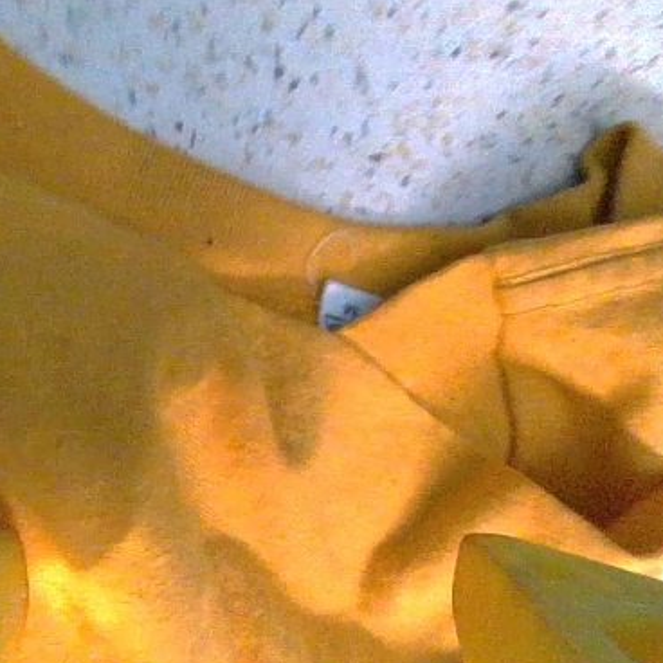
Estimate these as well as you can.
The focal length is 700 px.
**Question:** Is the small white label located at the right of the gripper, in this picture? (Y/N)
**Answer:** Y.

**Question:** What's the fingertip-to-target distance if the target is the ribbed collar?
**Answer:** Roughly 54 mm.

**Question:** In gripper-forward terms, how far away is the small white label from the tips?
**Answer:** Roughly 52 mm.

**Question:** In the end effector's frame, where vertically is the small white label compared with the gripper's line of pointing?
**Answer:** 14 mm up.

